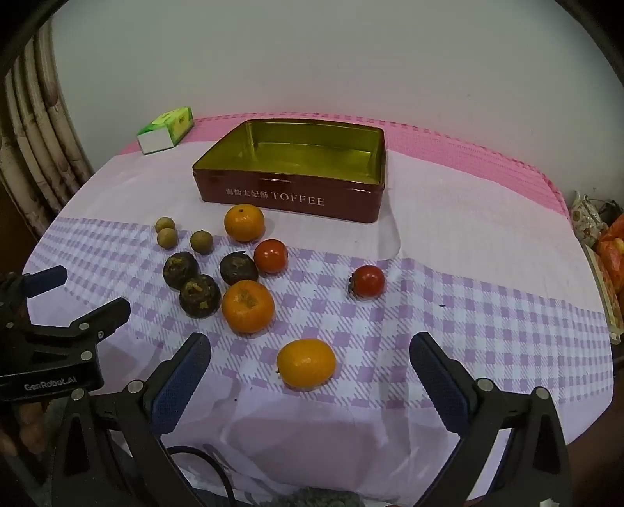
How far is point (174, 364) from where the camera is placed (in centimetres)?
7.5

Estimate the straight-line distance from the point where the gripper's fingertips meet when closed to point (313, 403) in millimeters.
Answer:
71

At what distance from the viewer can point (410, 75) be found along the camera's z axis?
14.00 inches

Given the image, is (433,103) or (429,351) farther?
(433,103)

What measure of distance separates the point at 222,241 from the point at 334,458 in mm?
232

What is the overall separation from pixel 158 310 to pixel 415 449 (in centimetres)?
25.6

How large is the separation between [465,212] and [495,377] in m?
0.221

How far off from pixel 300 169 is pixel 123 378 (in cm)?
34.1

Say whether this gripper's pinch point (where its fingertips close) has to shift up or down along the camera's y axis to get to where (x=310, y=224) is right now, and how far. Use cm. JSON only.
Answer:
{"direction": "up", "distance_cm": 8.0}

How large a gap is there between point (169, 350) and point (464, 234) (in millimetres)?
344

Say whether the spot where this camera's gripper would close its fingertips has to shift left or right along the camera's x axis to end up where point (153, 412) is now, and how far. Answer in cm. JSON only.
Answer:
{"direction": "left", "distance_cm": 5.1}

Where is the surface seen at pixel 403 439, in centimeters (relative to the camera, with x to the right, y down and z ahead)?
(6.7, 12.8, 13.2)

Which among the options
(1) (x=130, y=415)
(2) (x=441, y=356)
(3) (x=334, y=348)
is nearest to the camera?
(1) (x=130, y=415)

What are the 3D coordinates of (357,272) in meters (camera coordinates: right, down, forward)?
(0.038, 0.006, 0.198)

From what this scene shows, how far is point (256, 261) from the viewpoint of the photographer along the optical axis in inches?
8.41

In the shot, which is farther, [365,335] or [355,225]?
[355,225]

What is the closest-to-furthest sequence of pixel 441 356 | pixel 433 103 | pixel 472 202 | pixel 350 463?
pixel 441 356
pixel 350 463
pixel 472 202
pixel 433 103

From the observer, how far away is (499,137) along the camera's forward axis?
0.378m

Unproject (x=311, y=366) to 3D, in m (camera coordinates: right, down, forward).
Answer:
(0.000, 0.066, 0.147)

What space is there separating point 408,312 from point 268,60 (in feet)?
1.872

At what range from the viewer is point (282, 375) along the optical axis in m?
0.151

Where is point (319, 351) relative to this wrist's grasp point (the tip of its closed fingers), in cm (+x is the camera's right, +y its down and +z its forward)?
(0.5, 2.1, 2.4)

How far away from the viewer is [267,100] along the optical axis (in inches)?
18.60

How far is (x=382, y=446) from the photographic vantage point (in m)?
0.131

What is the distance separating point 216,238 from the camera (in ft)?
0.829

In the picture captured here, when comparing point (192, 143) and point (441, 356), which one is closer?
point (441, 356)

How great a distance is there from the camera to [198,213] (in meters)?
0.281
